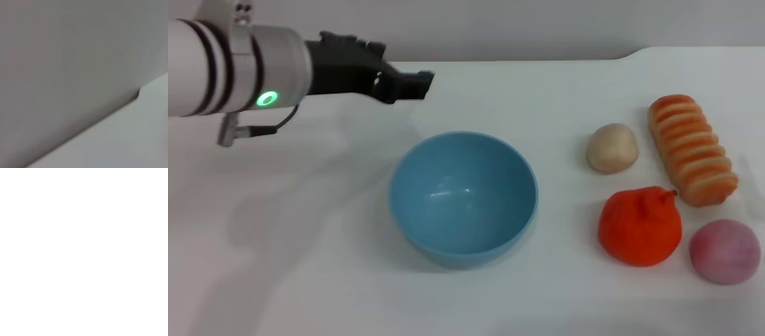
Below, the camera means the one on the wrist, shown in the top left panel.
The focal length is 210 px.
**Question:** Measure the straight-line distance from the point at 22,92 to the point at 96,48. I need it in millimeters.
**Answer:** 148

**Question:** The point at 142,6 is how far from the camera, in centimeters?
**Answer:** 40.0

